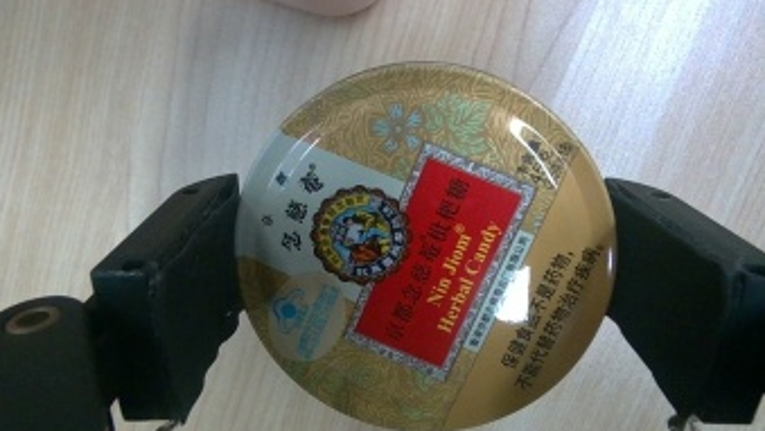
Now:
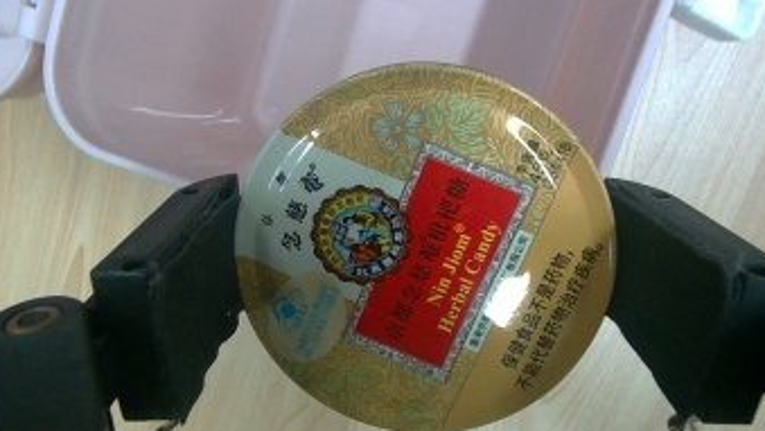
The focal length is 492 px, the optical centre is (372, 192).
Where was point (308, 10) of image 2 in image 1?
out of view
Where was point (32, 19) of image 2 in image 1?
out of view
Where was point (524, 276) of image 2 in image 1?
moved
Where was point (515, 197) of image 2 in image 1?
moved
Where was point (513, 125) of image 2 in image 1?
moved
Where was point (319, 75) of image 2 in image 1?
out of view
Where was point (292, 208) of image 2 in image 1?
moved
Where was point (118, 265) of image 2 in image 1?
on the gripper
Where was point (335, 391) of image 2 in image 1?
moved
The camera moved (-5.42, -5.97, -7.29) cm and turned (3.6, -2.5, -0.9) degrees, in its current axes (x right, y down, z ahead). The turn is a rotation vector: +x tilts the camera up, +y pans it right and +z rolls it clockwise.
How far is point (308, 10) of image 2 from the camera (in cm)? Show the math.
In image 1: out of view, so can't triangulate
Depth by eye ≈ 25.1 cm
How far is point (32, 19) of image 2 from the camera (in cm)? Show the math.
In image 1: out of view, so can't triangulate
Depth by eye ≈ 13.5 cm
